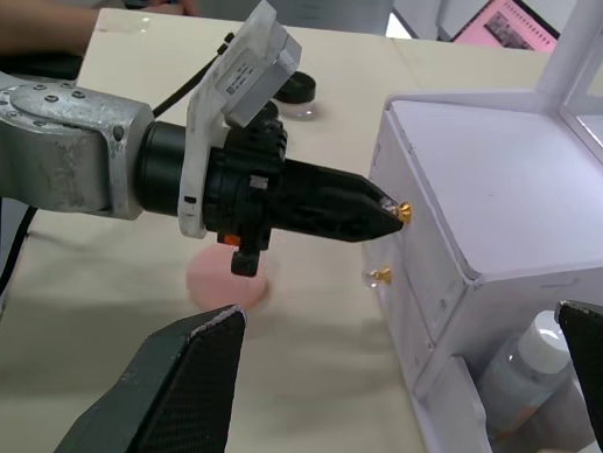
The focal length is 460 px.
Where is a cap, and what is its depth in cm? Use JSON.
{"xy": [541, 347], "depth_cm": 20.3}
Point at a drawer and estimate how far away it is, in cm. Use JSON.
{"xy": [437, 285], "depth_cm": 24.1}
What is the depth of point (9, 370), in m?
0.28
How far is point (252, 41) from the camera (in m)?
0.19
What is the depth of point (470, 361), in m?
0.25
